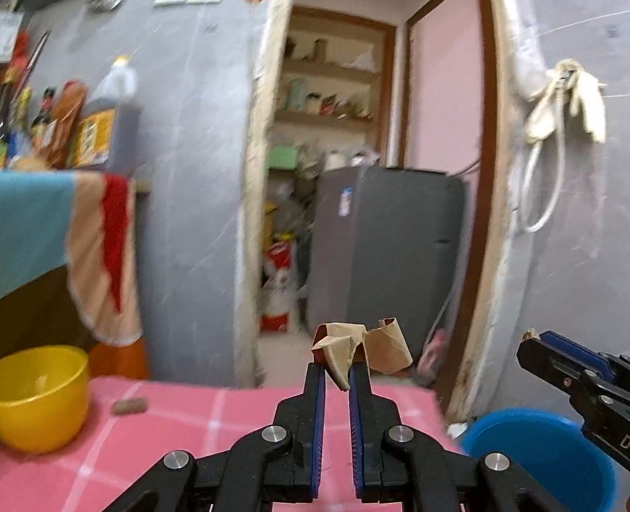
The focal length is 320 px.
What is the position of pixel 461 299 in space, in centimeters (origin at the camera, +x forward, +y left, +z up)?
(96.1, -48.4, -13.8)

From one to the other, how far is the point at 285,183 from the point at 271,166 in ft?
0.466

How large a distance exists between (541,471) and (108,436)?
2.091 ft

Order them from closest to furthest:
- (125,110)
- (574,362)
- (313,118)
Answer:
1. (574,362)
2. (125,110)
3. (313,118)

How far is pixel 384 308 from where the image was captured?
1.179 meters

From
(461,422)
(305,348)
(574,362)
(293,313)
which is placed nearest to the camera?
(574,362)

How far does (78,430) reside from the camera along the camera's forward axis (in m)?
0.196

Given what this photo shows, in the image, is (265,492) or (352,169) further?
(352,169)

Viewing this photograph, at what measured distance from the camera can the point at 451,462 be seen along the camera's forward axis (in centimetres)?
6.1

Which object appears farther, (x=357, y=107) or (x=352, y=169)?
(x=357, y=107)

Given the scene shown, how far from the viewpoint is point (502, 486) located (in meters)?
0.046

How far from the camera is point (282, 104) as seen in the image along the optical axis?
1814 mm

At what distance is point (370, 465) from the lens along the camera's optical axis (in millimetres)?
62

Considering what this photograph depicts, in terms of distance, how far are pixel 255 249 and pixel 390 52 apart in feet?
6.148

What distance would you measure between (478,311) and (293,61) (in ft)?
5.821

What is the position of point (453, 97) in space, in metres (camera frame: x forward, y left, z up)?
(1.282, -0.645, 0.784)

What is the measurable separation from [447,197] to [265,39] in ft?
2.945

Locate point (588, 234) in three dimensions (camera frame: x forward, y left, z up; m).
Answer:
(0.603, -0.717, 0.084)

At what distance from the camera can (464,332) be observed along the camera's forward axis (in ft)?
3.048

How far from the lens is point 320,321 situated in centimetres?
140.5

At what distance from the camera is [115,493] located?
0.506 feet

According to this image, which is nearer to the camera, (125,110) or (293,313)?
(125,110)

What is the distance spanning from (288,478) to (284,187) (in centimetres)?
165.2
